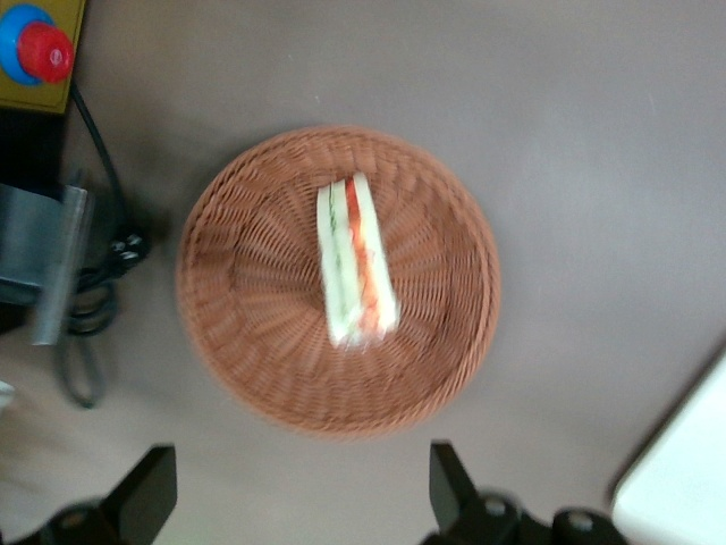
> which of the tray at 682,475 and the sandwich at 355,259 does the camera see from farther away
the tray
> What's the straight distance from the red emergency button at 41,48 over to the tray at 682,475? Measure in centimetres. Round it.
69 centimetres
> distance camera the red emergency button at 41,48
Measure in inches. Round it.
12 inches
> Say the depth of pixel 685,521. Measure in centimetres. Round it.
48 centimetres
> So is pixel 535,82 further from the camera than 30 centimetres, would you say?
yes
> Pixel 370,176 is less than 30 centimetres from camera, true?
no
